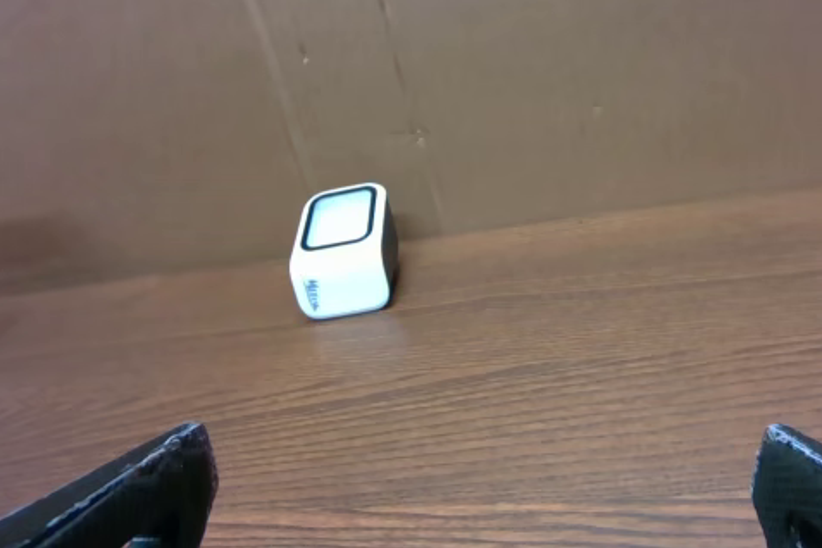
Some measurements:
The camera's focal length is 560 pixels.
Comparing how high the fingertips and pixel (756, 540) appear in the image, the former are higher.
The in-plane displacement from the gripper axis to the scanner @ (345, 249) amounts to 128 mm to the left and 144 mm down.
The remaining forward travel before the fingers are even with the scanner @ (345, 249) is 399 mm.
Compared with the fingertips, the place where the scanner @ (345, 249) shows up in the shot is higher.
